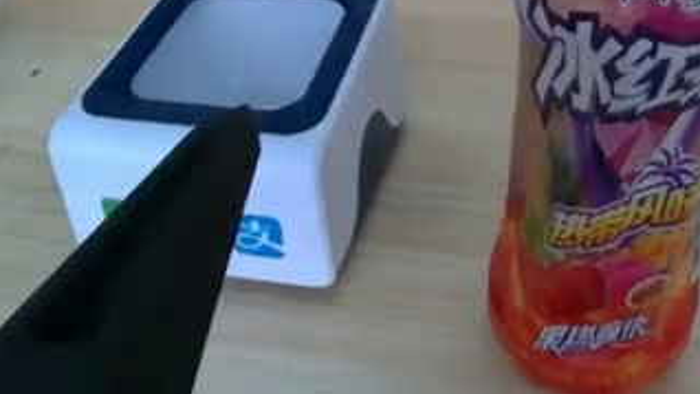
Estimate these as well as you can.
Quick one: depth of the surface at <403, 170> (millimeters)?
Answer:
301 millimeters
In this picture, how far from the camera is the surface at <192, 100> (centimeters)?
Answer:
26.0 centimeters
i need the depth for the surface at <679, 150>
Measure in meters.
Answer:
0.149 meters
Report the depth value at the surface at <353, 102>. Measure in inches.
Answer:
10.0 inches
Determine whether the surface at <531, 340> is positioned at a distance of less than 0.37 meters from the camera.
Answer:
yep
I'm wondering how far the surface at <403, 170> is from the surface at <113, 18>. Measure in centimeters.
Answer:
24.4 centimeters
